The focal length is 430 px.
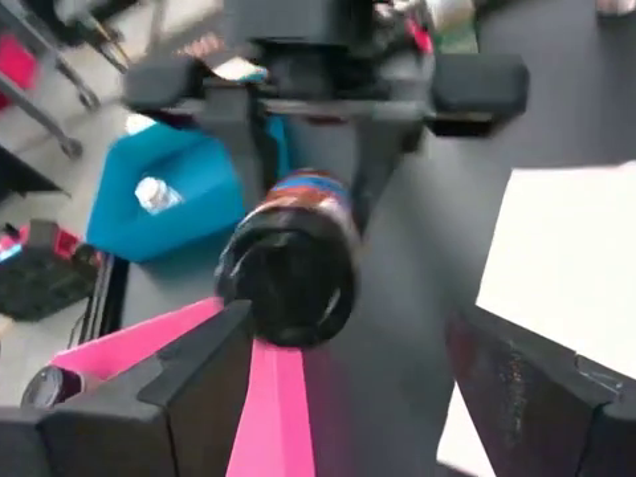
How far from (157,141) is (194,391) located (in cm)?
59.2

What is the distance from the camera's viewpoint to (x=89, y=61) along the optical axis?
3313 mm

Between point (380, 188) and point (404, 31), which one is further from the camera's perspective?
point (404, 31)

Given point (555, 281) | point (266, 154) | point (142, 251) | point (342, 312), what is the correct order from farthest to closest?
point (142, 251)
point (555, 281)
point (266, 154)
point (342, 312)

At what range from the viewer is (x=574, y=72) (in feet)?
1.390

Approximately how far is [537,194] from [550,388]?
32.7cm

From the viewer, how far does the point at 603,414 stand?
5.7 cm

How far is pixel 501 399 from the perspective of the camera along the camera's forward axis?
0.080 meters

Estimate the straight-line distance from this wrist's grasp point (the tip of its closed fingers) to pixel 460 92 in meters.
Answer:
0.112

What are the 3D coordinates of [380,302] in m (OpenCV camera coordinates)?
(0.055, 0.056, 0.375)

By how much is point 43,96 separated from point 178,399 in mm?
3973

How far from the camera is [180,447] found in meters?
0.062

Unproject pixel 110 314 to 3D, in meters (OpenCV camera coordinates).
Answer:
(-0.247, 0.091, 0.505)

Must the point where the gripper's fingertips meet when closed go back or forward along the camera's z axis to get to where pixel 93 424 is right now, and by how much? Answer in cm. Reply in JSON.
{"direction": "back", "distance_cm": 6.8}

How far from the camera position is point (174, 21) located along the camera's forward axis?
307.1 cm

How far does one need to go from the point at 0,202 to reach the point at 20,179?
30.3 cm

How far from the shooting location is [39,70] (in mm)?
2854

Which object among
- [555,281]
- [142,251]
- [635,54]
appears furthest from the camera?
[142,251]

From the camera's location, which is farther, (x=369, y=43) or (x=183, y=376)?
(x=369, y=43)

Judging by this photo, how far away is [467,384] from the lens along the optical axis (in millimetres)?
94

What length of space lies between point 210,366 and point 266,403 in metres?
0.318

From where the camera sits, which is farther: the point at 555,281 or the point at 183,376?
the point at 555,281

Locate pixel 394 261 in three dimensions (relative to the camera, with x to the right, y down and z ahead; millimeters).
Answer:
(69, 21, 392)

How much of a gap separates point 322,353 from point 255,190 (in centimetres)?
20.9

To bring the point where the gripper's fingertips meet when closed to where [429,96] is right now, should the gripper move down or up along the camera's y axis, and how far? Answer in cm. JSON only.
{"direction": "up", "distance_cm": 8.0}

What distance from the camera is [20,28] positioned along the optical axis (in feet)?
9.111

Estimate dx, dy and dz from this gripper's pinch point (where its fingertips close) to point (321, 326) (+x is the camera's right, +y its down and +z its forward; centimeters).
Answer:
(-0.8, 1.1, 4.1)
